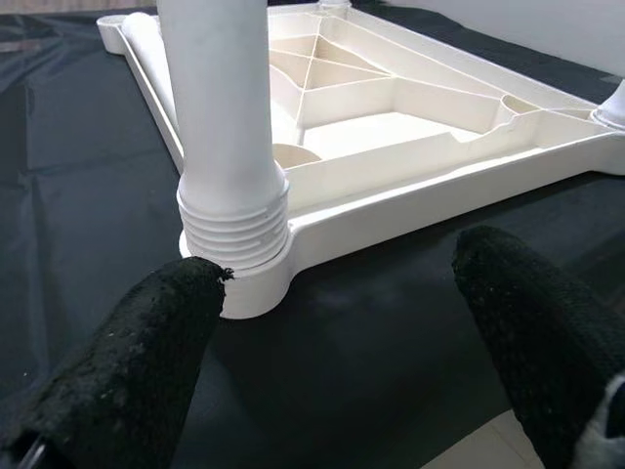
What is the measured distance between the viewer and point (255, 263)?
0.170 m

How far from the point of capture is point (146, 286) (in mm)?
75

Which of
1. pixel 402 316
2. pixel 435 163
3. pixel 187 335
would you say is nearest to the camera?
pixel 187 335

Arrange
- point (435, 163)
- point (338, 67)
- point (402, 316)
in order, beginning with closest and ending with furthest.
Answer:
point (402, 316)
point (435, 163)
point (338, 67)

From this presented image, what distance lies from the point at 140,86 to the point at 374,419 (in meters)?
0.378

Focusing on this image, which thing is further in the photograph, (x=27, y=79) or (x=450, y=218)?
(x=27, y=79)

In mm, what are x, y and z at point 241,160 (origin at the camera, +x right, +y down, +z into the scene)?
(-27, -26, 144)

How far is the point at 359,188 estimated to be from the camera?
25.9 centimetres

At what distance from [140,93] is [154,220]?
0.203 metres

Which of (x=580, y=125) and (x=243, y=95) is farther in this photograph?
(x=580, y=125)

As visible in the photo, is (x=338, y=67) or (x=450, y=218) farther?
(x=338, y=67)

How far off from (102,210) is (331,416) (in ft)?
0.618

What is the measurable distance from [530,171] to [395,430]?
0.185 metres

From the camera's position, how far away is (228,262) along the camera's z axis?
0.165 m

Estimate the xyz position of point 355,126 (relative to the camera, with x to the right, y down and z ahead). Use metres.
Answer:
(0.035, -0.095, 0.351)

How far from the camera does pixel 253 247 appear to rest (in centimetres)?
16.5

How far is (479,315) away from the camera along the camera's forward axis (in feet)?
0.295

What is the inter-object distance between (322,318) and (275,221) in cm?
5.6

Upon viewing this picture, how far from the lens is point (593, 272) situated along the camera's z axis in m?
0.235

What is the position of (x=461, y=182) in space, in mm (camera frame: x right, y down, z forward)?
(84, -30, 231)

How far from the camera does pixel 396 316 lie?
0.643 feet

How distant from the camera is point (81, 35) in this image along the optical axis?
1.705ft

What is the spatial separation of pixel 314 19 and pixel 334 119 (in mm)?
240
